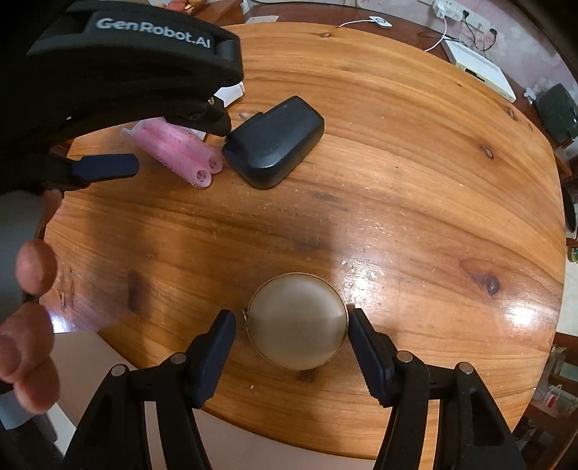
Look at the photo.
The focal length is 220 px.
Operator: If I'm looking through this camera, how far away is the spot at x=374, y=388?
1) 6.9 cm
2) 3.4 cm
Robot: 1
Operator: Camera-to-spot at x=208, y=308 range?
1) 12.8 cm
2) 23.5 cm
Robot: 1
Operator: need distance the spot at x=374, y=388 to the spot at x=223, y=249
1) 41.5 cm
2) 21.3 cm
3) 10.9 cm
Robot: 3
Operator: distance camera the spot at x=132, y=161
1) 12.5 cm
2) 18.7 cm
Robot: 1
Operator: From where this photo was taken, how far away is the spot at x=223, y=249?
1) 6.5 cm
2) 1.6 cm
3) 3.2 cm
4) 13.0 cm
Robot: 4
